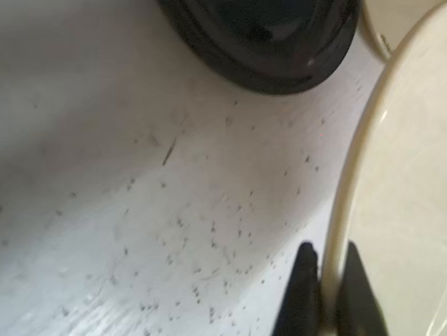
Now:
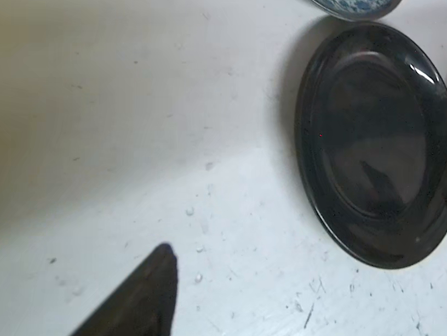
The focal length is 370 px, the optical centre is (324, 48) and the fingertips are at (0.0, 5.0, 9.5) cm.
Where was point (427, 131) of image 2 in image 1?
out of view
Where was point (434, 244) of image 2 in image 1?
[329, 68]
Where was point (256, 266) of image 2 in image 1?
[88, 90]
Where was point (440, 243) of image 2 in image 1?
[335, 70]
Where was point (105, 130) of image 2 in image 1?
out of view
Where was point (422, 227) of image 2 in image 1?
[317, 48]
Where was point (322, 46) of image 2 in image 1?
out of view
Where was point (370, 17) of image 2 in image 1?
out of view
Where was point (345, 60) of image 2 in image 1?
out of view
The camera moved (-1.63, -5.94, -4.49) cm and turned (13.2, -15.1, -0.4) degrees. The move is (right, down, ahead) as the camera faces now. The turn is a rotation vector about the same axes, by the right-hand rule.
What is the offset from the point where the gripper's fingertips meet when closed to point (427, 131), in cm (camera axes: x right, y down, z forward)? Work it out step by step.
Match in image 1: out of view, so can't triangulate
Estimated depth ~ 28.6 cm
Right of the camera ~ 7.9 cm
Down from the camera ~ 6.0 cm
Offset = (right, down, depth) - fingertips = (7.9, 6.0, 28.6) - (0.0, 5.0, 9.5) = (7.9, 1.0, 19.1) cm
Is that point where the fingertips would close? no
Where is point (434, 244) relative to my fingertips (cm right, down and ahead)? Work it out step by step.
Match in image 1: (329, 68)
Lens distortion: small, but non-square pixels can throw off triangulation
Estimated depth ~ 24.5 cm
Right of the camera ~ 7.3 cm
Down from the camera ~ 12.1 cm
Offset = (right, down, depth) - fingertips = (7.3, 12.1, 24.5) - (0.0, 5.0, 9.5) = (7.3, 7.1, 15.0) cm
Is that point where the fingertips would close? no
